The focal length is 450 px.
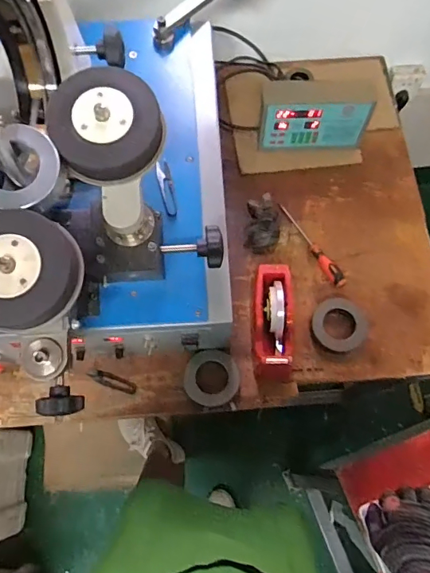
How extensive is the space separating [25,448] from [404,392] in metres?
1.158

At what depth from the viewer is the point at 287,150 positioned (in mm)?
1018

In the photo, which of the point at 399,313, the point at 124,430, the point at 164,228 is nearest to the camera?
the point at 164,228

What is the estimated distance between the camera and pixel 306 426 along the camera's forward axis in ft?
4.644

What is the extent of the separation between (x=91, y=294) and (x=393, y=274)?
0.599m

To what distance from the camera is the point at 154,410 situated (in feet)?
2.814

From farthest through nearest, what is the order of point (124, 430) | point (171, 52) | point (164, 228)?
point (124, 430), point (171, 52), point (164, 228)

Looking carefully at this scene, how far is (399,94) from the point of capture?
1204mm

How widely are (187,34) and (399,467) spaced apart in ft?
2.781

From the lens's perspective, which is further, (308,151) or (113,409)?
(308,151)

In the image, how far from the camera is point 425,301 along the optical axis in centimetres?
90.7

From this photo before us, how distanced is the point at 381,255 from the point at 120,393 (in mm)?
595

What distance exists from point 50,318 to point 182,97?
484 millimetres

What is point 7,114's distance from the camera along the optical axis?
2.183 feet

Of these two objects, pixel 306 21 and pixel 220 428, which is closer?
pixel 306 21

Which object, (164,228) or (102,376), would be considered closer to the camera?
(164,228)

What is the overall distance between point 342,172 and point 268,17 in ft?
1.211

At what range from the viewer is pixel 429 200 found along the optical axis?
1725 mm

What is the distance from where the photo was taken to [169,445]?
4.311 feet

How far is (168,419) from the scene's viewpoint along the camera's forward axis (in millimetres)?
1364

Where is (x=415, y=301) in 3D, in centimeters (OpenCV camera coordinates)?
(40.3, 3.0, 91.3)

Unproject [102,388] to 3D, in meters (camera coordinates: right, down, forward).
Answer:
(-0.214, 0.194, 0.860)

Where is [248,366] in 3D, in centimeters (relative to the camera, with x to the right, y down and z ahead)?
(6.6, 15.5, 88.0)
